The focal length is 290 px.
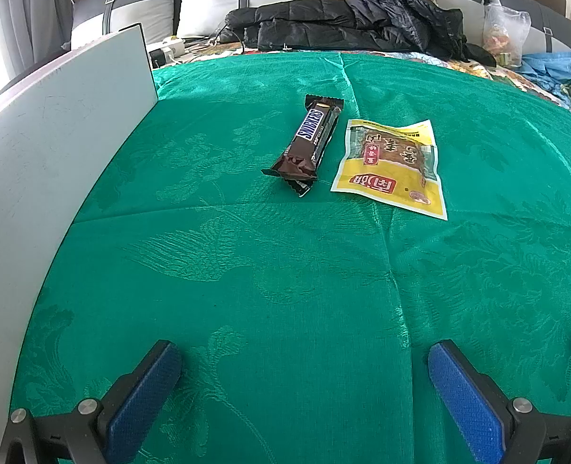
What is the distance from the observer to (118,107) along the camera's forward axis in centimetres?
21.1

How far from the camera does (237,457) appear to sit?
0.080 metres

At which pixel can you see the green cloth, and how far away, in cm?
[299,288], 12.5 cm

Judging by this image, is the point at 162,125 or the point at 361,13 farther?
the point at 361,13

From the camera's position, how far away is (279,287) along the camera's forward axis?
12.6cm

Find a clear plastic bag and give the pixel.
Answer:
(505, 30)

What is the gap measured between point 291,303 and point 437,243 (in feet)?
0.268

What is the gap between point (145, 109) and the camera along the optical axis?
25.9 cm

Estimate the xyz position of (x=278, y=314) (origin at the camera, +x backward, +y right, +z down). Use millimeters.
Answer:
(-117, -3, 34)

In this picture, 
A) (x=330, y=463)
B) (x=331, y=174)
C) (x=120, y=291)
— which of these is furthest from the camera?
(x=331, y=174)

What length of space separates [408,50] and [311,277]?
31.80 inches

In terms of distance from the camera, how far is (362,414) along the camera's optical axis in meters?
0.088

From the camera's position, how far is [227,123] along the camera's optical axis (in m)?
0.228

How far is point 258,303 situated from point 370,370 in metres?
0.054

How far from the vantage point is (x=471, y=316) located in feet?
0.356

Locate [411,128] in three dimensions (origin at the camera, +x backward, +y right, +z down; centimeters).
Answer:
(-21.2, 10.0, -8.6)

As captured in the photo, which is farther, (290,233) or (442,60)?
(442,60)

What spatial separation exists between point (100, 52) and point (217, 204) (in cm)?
17.3

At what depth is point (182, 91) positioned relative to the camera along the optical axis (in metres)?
0.295
